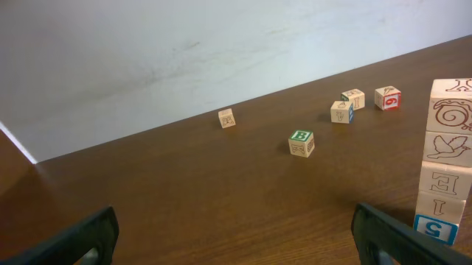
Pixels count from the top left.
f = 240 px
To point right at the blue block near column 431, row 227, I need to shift 183mm right and 104mm down.
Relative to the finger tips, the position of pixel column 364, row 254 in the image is lower.
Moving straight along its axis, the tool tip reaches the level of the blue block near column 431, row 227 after 90mm.
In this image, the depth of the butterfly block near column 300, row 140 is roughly 371mm.
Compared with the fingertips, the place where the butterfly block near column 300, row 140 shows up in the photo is higher.
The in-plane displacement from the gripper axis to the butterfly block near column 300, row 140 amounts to 99mm right and 101mm down.
